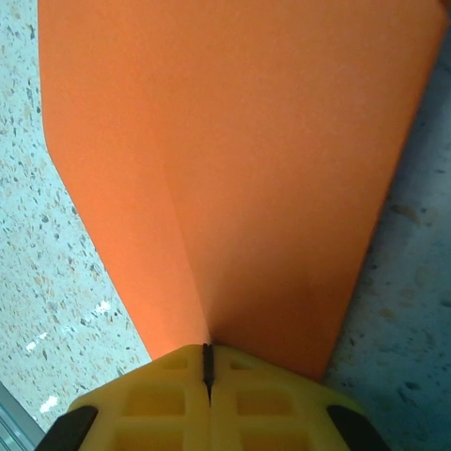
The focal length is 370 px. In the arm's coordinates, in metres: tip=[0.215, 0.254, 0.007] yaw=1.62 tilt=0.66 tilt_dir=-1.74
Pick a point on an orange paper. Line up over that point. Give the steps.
Orange paper: pixel (226, 135)
Spot straight below the gripper: (213, 364)
Error right in the picture ≈ 0.006 m
Error up in the picture ≈ 0.057 m
Picture right, in the arm's axes = (cos(yaw), sin(yaw)) = (cos(1.62), sin(1.62)) = (-0.049, 0.999)
Picture up, in the arm's axes = (-sin(yaw), cos(yaw)) = (-0.999, -0.049)
Move = error right × picture right + error up × picture up = 0.006 × (-0.049, 0.999) + 0.057 × (-0.999, -0.049) = (-0.057, 0.003) m
Goal = tip + move = (0.215, 0.254) + (-0.057, 0.003) = (0.158, 0.257) m
Length of the move = √((-0.057)² + 0.003²) = 0.057 m
Lined up before the move (within 0.02 m)? 0.057 ≥ 0.02, so no
